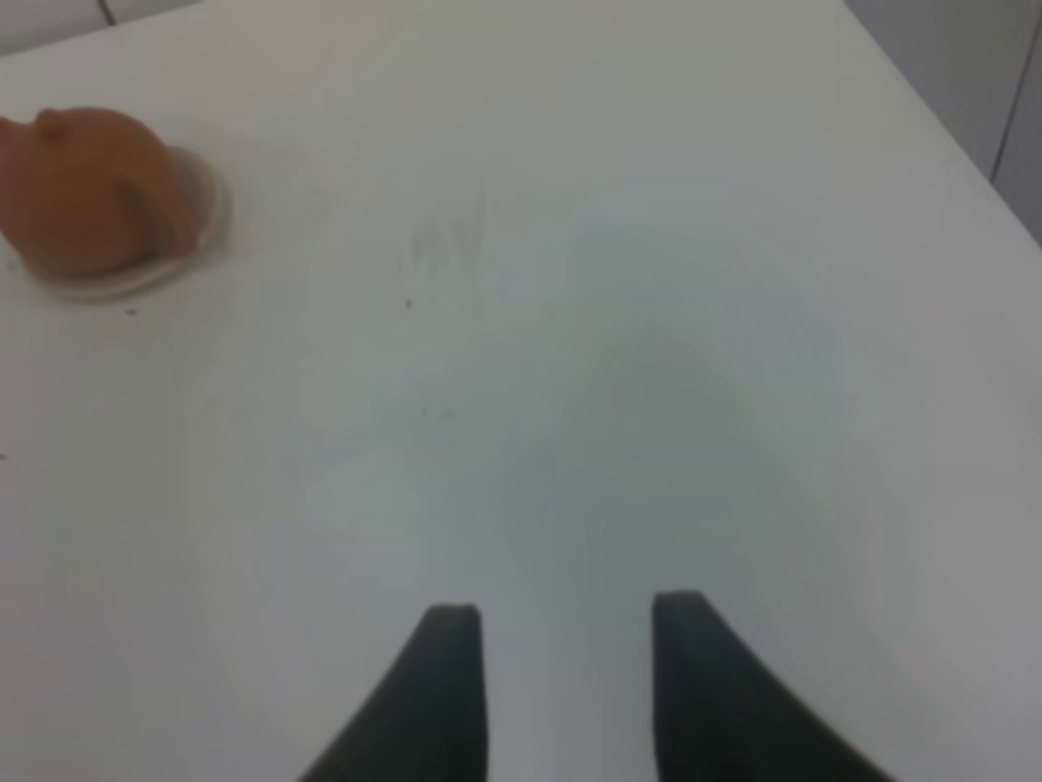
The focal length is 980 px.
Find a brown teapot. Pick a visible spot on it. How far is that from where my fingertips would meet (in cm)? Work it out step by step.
Where the fingertips would meet: at (556, 649), depth ≈ 12.0 cm
Brown teapot: at (91, 196), depth ≈ 47.0 cm
Forward = object depth - fingertip depth = 47.0 - 12.0 = 35.0 cm
Right of the fingertips ≈ -20.7 cm
Down from the fingertips ≈ -12.6 cm
Total distance = sqrt(forward^2 + right^2 + down^2) = sqrt(35.0^2 + (-20.7)^2 + (-12.6)^2) = 42.6 cm
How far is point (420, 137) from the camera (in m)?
0.559
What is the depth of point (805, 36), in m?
0.557
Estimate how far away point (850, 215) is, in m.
0.471
